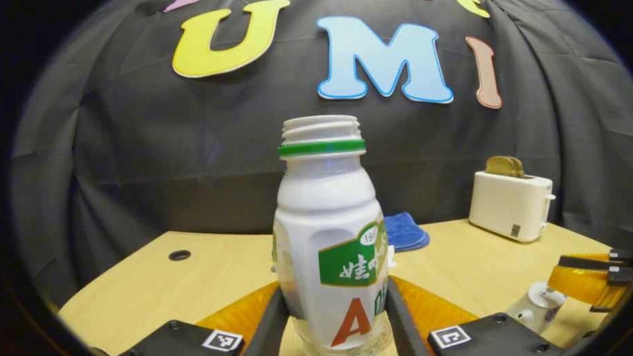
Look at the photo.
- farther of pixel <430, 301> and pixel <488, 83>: pixel <488, 83>
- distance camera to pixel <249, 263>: 392 millimetres
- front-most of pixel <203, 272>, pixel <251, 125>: pixel <203, 272>
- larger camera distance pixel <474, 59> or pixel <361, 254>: pixel <474, 59>
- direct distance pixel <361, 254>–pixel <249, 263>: 379 millimetres
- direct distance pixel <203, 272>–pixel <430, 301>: 404 millimetres
